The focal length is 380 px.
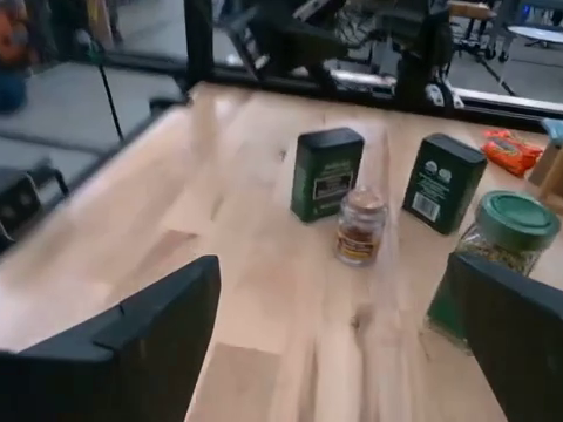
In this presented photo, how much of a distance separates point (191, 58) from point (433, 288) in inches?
21.25

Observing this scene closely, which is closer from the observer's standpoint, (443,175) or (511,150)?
(443,175)

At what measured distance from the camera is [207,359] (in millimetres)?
245

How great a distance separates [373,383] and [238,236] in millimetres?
168

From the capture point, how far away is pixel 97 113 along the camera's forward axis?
2480 mm

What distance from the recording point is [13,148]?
2.049 metres

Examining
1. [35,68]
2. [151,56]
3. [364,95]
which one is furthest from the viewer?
[35,68]

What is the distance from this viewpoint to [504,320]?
7.9cm

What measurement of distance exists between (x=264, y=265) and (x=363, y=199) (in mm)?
97

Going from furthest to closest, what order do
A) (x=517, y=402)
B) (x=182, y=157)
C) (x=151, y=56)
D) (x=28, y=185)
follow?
(x=151, y=56), (x=182, y=157), (x=28, y=185), (x=517, y=402)

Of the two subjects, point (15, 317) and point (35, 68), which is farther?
point (35, 68)

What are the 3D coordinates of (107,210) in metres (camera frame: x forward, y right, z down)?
(0.362, -0.162, -0.001)

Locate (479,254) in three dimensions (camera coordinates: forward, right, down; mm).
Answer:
(227, 121, 27)

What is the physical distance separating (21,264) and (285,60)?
0.886ft

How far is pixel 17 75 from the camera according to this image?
8.585ft

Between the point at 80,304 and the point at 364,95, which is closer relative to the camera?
the point at 80,304

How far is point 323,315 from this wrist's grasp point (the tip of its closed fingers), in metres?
0.182

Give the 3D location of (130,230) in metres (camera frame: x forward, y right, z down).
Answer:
(0.341, -0.133, 0.017)

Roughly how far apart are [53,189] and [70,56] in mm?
439

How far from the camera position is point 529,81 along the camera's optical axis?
340.6 cm

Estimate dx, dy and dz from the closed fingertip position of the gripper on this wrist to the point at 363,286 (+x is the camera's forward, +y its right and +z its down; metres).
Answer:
(0.197, 0.051, 0.043)

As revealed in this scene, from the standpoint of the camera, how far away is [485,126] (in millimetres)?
608

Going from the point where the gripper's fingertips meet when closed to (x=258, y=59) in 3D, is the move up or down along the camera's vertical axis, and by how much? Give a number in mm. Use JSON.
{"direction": "up", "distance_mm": 154}

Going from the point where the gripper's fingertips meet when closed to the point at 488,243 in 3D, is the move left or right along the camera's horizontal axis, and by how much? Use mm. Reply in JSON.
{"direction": "right", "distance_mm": 109}

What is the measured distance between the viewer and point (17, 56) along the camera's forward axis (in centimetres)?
262.1

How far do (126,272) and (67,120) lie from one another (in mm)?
2460

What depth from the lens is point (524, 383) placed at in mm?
74
